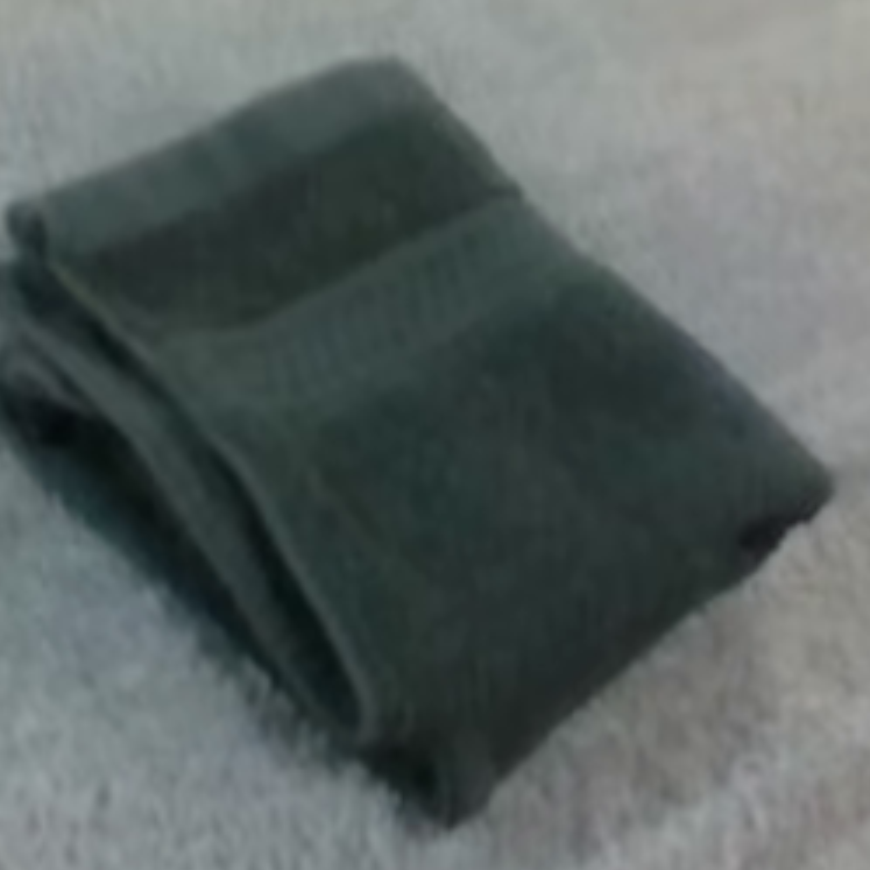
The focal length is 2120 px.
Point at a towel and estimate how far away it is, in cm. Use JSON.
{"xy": [323, 368], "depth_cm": 43.5}
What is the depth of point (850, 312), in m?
0.54
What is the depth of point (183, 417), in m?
0.41
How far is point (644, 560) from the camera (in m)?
0.43
